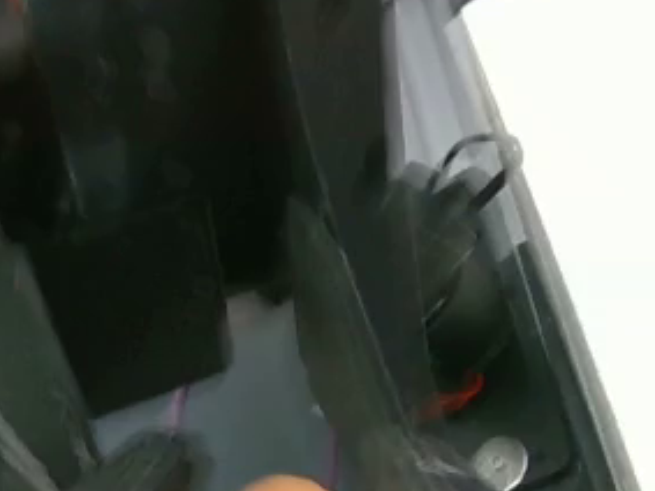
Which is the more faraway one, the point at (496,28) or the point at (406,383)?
the point at (496,28)
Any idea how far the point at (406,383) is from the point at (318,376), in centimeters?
3 cm
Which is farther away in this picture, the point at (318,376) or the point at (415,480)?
the point at (318,376)
